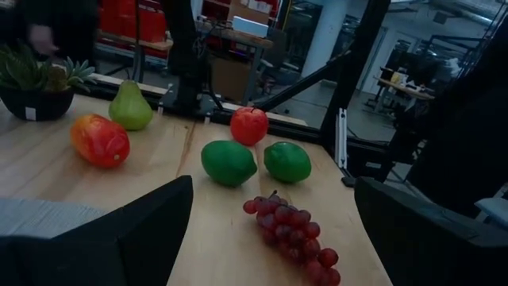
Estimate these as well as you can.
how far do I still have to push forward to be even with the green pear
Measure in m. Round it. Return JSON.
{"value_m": 0.36}

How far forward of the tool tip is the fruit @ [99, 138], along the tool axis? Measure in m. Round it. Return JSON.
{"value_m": 0.23}

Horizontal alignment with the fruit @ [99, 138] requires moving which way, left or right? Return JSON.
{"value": "left"}

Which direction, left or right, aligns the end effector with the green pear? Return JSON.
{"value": "left"}

